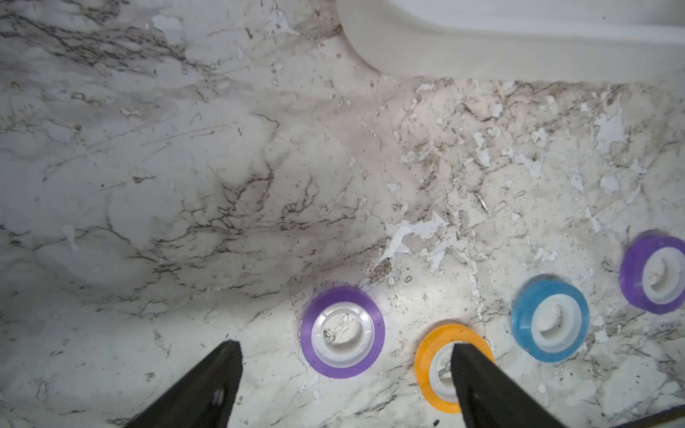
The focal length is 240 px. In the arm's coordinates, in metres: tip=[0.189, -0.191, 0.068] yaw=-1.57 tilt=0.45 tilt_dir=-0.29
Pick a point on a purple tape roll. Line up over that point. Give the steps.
Purple tape roll: at (308, 334)
Where the gripper would land: (333, 302)
Error right in the picture ≈ -0.016 m
Error up in the picture ≈ -0.018 m
Picture right, in the arm's axes = (cos(yaw), sin(yaw)) = (cos(-1.57), sin(-1.57)) = (0.001, -1.000)
Picture up, in the arm's axes = (-sin(yaw), cos(yaw)) = (1.000, 0.001)
Move = error right × picture right + error up × picture up = -0.016 × (0.001, -1.000) + (-0.018) × (1.000, 0.001) = (-0.018, 0.016) m
Goal = tip + move = (0.189, -0.191) + (-0.018, 0.016) = (0.171, -0.175) m
Distance to move = √((-0.018)² + 0.016²) = 0.024 m
Lined up to begin with (within 0.02 m)? 0.024 ≥ 0.02, so no
